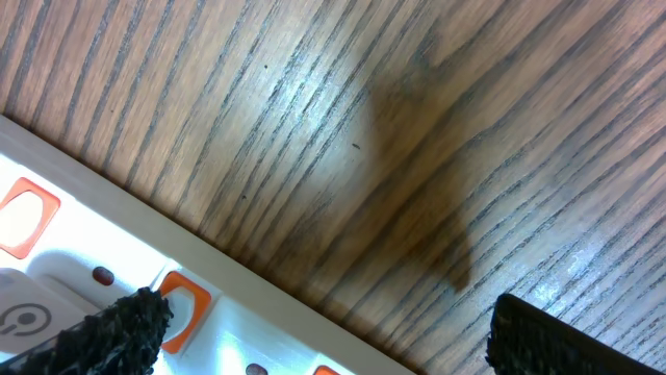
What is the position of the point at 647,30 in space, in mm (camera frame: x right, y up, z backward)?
(82, 40, -87)

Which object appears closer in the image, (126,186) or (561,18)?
(561,18)

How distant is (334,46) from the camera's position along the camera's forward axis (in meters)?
0.097

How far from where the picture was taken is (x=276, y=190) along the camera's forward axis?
110 mm

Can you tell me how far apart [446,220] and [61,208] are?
0.118m

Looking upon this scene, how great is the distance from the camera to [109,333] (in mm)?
72

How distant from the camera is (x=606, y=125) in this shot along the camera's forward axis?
0.093 m

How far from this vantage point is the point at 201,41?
0.102 m

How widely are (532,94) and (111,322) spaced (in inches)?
4.72

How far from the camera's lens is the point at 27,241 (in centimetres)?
10.0

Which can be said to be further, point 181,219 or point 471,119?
point 181,219

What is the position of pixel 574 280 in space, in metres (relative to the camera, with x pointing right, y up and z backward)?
(0.077, -0.030, -0.105)

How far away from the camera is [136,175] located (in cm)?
11.6

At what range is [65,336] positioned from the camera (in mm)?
65

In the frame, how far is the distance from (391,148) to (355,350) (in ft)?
0.219

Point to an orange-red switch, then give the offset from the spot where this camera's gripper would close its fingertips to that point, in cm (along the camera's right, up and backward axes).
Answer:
[193,297], offset (-4.1, 0.1, -0.7)

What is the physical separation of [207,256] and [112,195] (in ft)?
0.124
